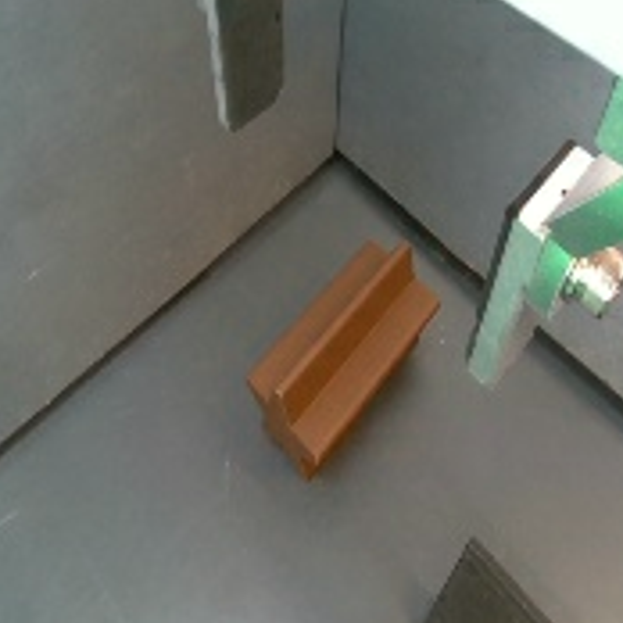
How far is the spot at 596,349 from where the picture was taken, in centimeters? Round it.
31 centimeters.
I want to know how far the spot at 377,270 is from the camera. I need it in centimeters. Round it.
32 centimeters.
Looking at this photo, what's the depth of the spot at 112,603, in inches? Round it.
11 inches.
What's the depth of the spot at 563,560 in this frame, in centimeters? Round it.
28 centimeters.
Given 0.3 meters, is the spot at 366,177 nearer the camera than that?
Nope.
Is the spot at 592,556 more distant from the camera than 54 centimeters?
Nope.
